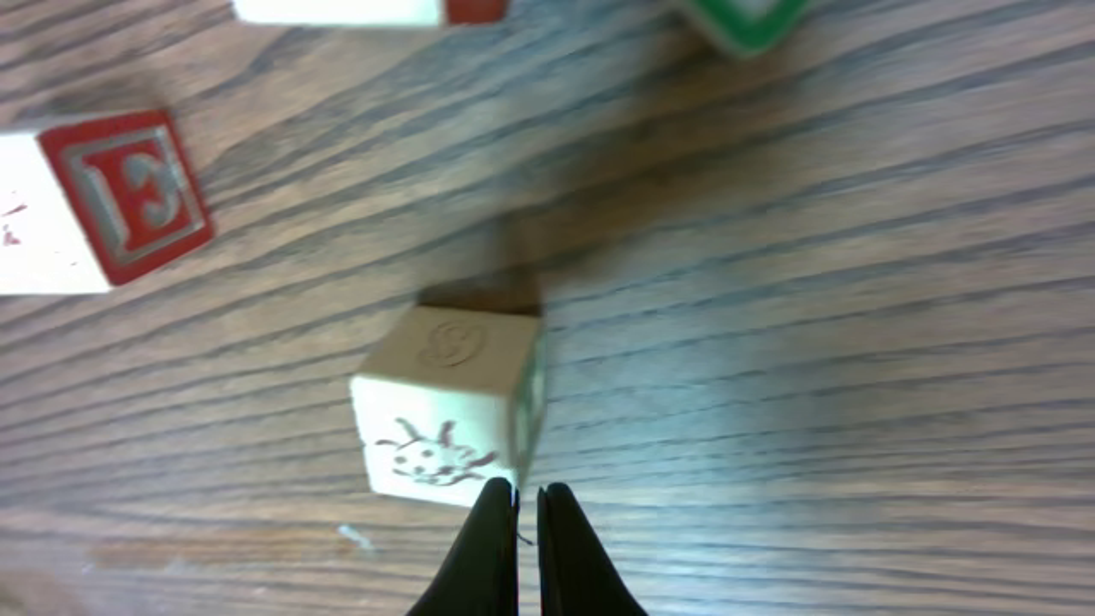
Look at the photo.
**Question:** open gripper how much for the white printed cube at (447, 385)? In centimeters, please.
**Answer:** 3.8 cm

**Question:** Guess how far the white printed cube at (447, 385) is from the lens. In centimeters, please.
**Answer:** 10.4 cm

